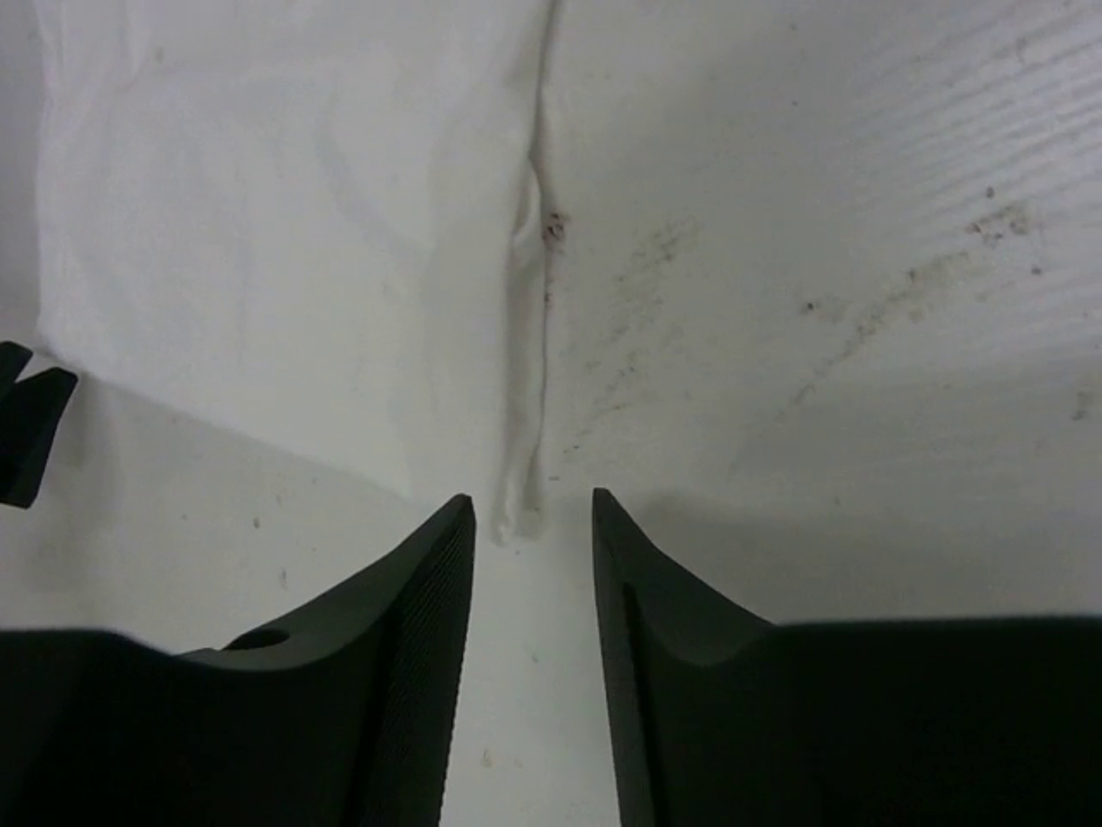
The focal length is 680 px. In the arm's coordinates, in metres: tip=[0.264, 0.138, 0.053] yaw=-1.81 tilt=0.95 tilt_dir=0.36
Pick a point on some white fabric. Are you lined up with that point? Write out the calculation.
White fabric: pixel (288, 193)
Where the gripper would land if it went straight down: (618, 478)
Offset right in the picture: about -0.134 m
Offset up in the picture: about 0.088 m
Picture right, in the arm's axes = (cos(yaw), sin(yaw)) = (cos(-1.81), sin(-1.81)) = (-0.237, -0.972)
Picture up, in the arm's axes = (-sin(yaw), cos(yaw)) = (0.972, -0.237)
Move = offset right * picture right + offset up * picture up = -0.134 * (-0.237, -0.972) + 0.088 * (0.972, -0.237) = (0.117, 0.109) m
Target = tip + move = (0.264, 0.138) + (0.117, 0.109) = (0.381, 0.247) m
Length of the move = sqrt(0.117^2 + 0.109^2) = 0.160 m
Lined up (within 0.02 m)? 0.160 >= 0.02, so no
